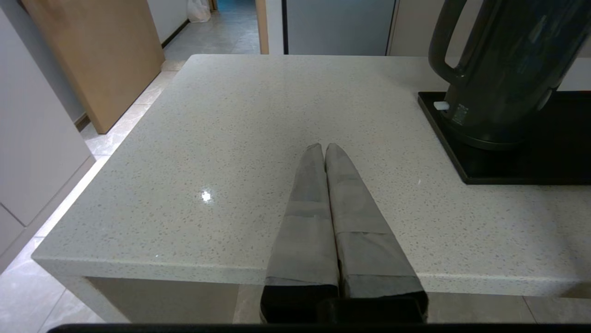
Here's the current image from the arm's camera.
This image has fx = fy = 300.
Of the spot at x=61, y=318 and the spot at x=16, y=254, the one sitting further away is the spot at x=16, y=254.
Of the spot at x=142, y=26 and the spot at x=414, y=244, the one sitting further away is the spot at x=142, y=26.
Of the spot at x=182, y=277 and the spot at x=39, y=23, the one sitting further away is the spot at x=39, y=23.
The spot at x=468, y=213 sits 15 in from the camera.
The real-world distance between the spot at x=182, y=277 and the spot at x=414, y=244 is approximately 11 in.
